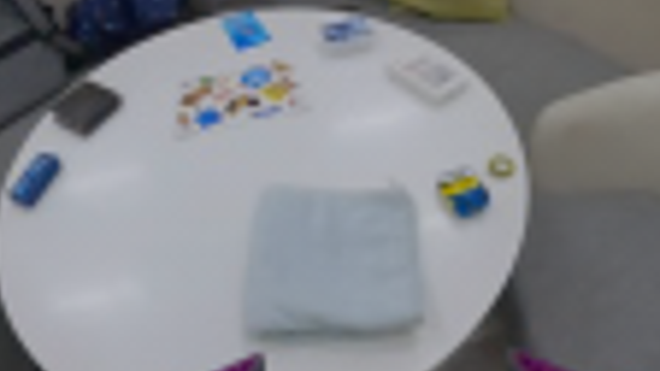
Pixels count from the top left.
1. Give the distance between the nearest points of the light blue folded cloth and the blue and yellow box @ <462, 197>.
1.6 inches
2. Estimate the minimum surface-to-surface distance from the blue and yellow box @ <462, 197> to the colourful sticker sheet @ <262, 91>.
10.1 inches
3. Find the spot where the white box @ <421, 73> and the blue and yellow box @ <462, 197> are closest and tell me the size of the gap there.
6.6 inches
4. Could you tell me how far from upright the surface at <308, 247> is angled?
89°
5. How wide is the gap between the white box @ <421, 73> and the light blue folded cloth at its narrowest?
7.6 inches
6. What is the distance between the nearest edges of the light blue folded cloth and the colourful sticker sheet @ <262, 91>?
6.3 inches
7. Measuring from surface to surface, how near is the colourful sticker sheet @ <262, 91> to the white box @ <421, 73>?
5.8 inches
